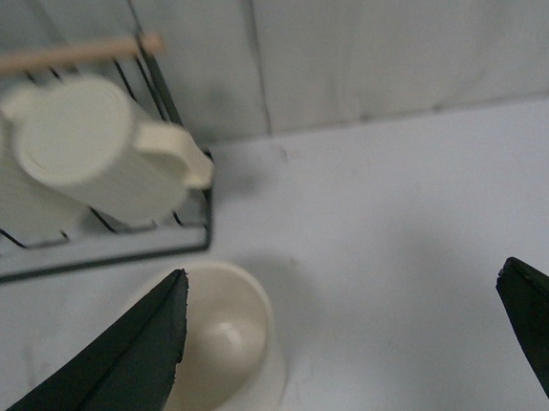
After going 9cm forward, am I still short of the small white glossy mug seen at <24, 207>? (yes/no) Yes.
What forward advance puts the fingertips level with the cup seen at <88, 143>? 12.6cm.
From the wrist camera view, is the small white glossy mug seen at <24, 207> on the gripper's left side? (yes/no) Yes.
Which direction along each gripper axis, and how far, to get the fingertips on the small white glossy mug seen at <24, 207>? 19.1cm to the left, 7.0cm down and 13.6cm forward.
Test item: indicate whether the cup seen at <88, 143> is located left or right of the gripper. Left.
